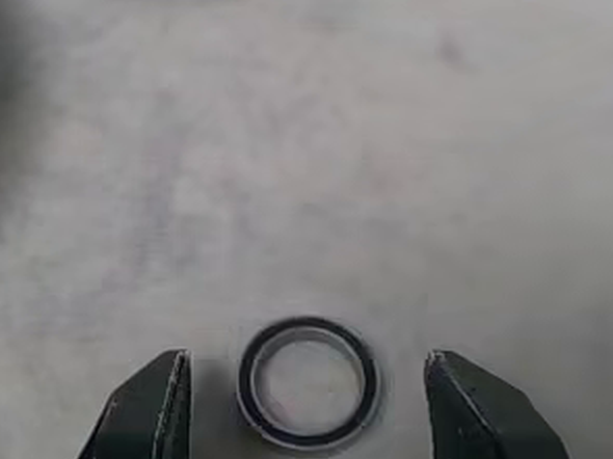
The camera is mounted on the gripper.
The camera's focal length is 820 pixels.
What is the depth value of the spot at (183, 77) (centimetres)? approx. 14.2 centimetres
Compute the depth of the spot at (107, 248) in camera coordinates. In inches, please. approx. 4.9 inches
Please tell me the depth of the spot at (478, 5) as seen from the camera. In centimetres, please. approx. 15.3 centimetres
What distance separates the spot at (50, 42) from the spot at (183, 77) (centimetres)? approx. 2.6 centimetres
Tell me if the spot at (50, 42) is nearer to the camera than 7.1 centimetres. no
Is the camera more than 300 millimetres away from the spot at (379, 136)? no
